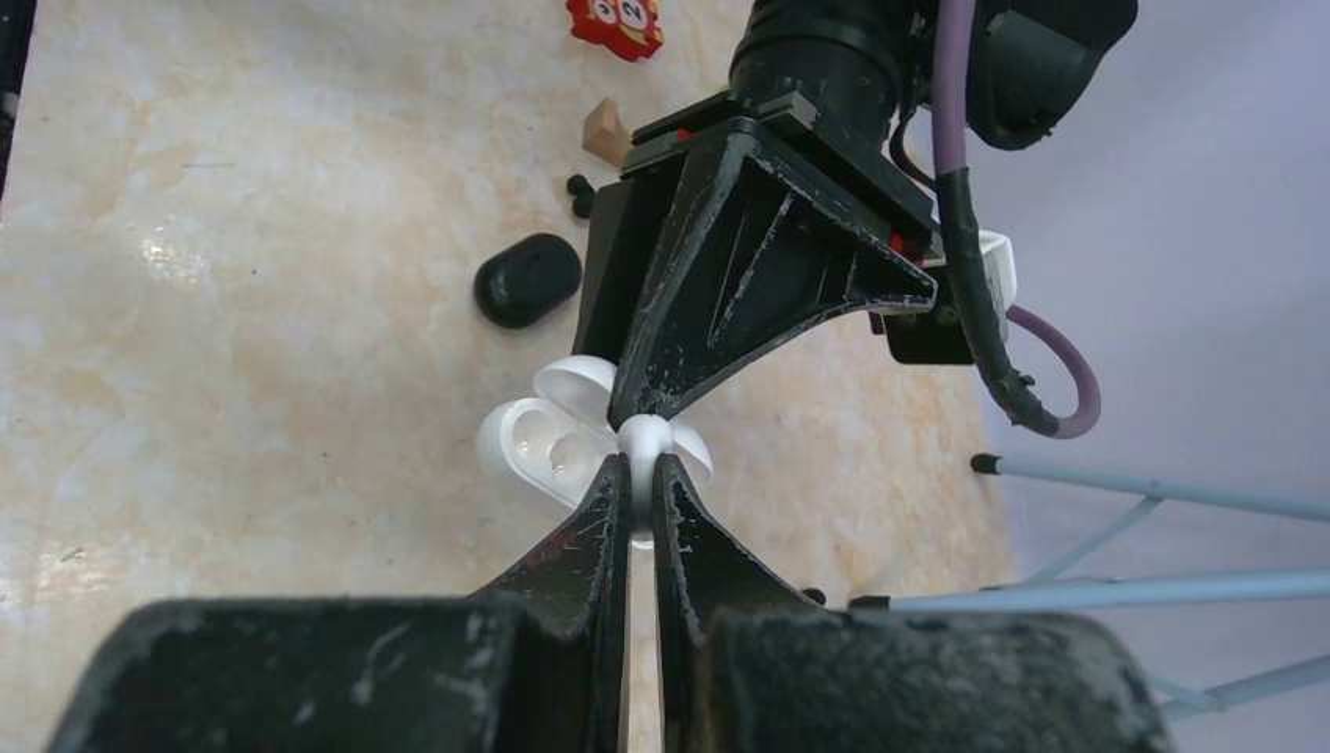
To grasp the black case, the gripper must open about 3.8 cm.
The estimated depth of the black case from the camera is 34.4 cm.
